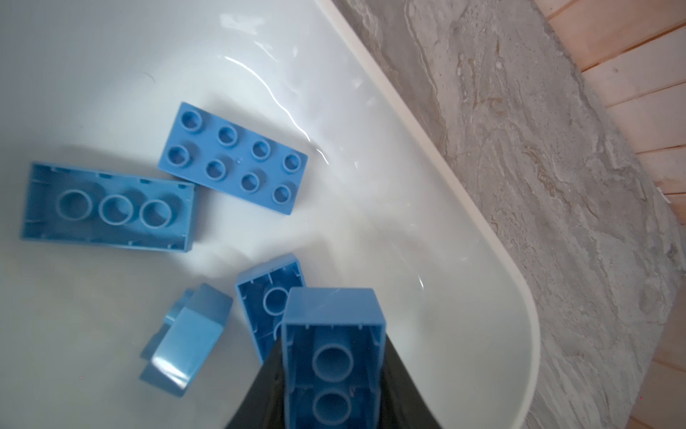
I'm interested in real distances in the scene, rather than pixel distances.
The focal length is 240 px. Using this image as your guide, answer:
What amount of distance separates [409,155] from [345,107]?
0.035m

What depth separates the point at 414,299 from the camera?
0.164 m

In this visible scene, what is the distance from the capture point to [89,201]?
10.7cm

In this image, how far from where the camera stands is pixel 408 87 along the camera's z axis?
170mm

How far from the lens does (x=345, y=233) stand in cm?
15.1

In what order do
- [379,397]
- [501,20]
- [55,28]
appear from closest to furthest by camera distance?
[379,397], [55,28], [501,20]

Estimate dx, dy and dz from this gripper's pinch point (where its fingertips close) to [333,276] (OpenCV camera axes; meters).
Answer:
(0.006, -0.011, 0.056)

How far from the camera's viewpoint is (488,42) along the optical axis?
0.191 meters

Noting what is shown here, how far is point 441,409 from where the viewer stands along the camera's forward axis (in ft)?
0.424

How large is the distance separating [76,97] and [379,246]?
177mm

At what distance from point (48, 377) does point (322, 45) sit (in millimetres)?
190

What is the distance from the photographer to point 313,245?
14.6cm

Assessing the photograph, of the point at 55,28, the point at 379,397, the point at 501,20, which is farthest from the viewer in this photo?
the point at 501,20

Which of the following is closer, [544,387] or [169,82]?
[169,82]

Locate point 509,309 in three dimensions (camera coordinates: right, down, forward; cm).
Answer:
(9.0, 4.5, 11.7)

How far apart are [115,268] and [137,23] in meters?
0.116

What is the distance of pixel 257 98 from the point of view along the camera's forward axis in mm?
135

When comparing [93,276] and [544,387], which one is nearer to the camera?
[93,276]

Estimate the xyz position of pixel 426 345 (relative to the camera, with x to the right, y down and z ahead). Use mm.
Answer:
(65, 82, 155)

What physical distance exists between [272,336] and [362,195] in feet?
0.288

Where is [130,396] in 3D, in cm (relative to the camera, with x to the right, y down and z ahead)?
(-10.1, 9.0, 12.4)

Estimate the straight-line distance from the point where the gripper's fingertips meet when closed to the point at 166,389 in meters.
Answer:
0.069

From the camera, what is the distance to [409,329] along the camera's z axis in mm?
163

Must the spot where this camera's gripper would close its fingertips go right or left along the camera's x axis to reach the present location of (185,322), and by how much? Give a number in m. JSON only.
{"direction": "left", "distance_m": 0.059}

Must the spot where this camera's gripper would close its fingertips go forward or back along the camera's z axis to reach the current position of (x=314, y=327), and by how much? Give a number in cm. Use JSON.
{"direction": "back", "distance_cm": 1.7}

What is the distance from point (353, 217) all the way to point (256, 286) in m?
0.069

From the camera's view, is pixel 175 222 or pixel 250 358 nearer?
pixel 175 222
